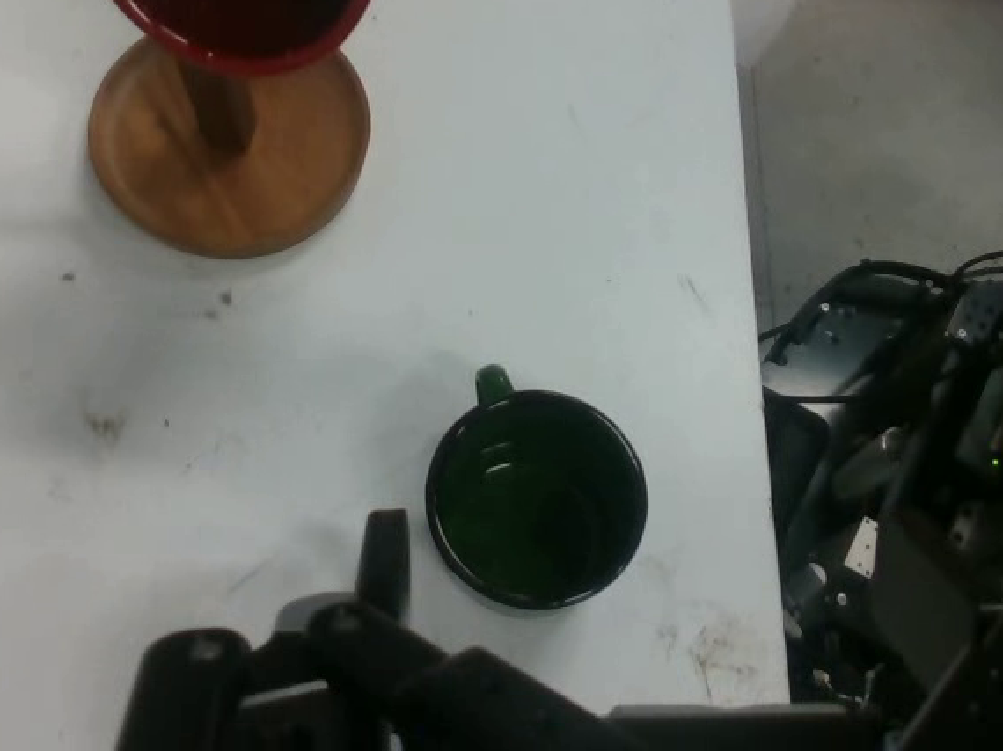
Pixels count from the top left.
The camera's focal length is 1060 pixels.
[request] How far do you reckon the green mug at (537, 500) is from the handle at (493, 386) (cm)?
[reply] Approx. 7.4 cm.
[request] I'm curious how wide the green mug is. In cm, please.
[reply] Approx. 9.1 cm.
[request] Give the depth of the green mug relative to the camera. In cm, please.
[reply] Approx. 50.9 cm.
[request] the depth at the handle at (493, 386) (cm)?
[reply] Approx. 46.7 cm.
